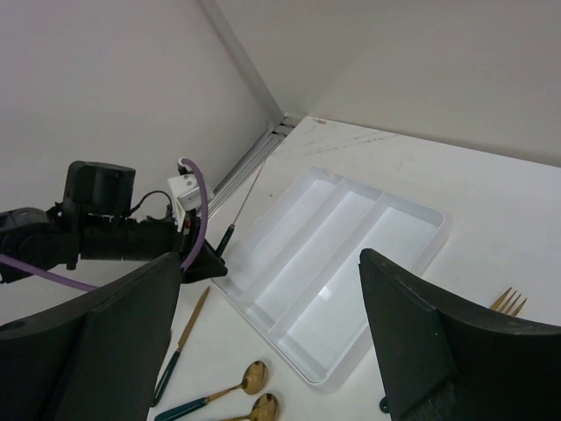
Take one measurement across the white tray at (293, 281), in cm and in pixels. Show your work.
True size ≈ 27.6 cm
Opposite edges: (269, 342), (376, 189)
Size in pixels = √((376 - 269)² + (342 - 189)²) = 187 px
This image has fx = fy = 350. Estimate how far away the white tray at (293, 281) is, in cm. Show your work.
Distance = focal length · true size / size in pixels = 350 · 27.6 / 187 = 51.7 cm
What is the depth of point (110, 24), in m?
0.626
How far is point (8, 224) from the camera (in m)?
0.353
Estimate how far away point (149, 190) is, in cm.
77.1
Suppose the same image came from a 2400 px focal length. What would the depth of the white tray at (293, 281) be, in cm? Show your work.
Distance = focal length · true size / size in pixels = 2400 · 27.6 / 187 = 354.2 cm
